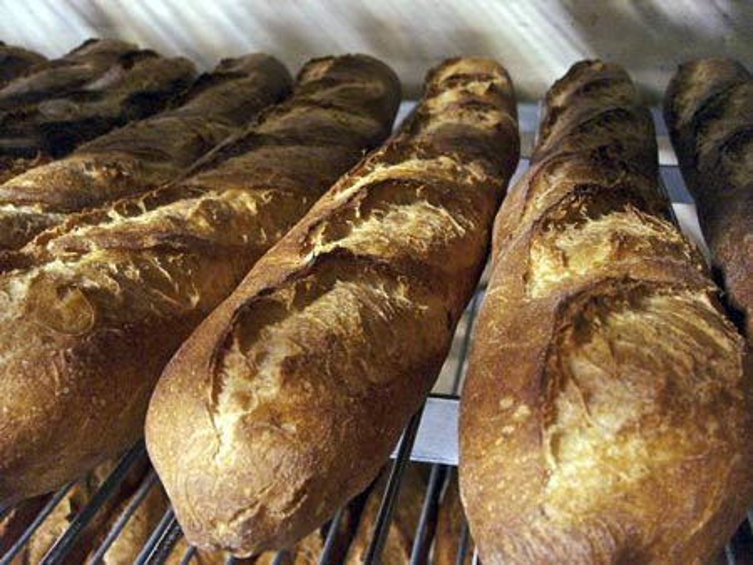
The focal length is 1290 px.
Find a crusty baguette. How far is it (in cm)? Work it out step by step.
Location: (335, 326)
Edge pixels: (191, 540), (506, 76)
Span in pixels = √((506 - 191)² + (540 - 76)²) = 561 px
Physical span ≈ 25.0 cm
Distance = focal length × physical span / span in pixels = 1290 × 25.0 / 561 = 57.5 cm
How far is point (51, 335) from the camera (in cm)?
58.5
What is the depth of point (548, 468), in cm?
50.4
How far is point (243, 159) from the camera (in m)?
0.75
